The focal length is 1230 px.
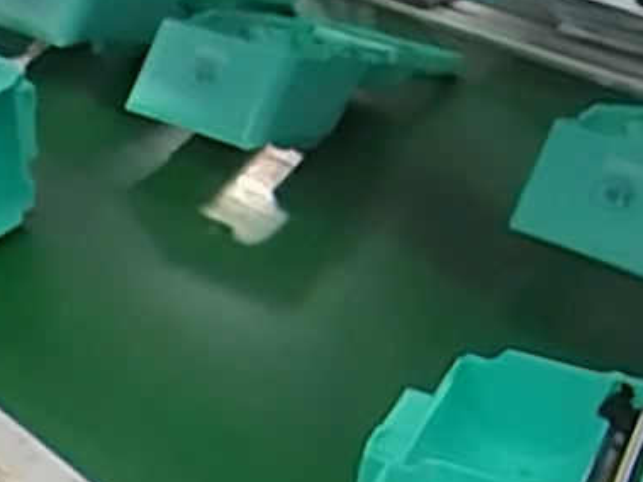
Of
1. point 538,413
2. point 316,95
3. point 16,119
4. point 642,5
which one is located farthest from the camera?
point 642,5

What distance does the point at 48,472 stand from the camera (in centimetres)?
37.0

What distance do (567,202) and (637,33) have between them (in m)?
0.25

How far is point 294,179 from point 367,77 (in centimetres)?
6.3

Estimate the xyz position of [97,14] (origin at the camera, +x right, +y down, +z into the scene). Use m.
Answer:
(-0.119, -0.121, 0.661)

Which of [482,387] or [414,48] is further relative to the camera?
[414,48]

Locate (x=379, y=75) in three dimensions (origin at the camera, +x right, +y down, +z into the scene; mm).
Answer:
(29, -82, 612)

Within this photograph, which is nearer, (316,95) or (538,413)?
(538,413)

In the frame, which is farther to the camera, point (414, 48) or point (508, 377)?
point (414, 48)

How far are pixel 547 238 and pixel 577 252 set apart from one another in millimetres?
13

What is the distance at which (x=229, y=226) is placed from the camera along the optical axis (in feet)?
1.75

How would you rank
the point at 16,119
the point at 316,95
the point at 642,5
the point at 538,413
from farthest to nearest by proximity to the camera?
the point at 642,5 → the point at 316,95 → the point at 16,119 → the point at 538,413

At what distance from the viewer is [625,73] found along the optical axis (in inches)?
27.48

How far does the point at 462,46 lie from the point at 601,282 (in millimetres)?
296

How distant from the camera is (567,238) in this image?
469 mm

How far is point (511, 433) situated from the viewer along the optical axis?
1.218 feet

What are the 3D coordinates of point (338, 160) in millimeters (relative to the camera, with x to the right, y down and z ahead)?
(8, -39, 595)

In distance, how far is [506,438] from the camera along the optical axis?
0.37 m

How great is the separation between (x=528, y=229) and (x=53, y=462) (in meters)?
0.20

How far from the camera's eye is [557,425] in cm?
36.4

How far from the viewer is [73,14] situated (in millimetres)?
670

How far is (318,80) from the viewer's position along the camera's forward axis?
565 mm
